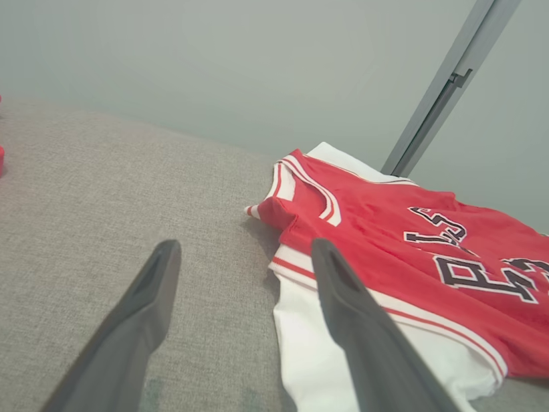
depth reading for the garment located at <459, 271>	25.3 cm
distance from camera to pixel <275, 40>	57.0 cm
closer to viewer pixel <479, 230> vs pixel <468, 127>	pixel <479, 230>
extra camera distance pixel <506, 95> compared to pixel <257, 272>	43.4 cm
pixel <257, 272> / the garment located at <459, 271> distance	15.5 cm
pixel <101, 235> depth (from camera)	20.3 cm
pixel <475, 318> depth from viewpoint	21.2 cm
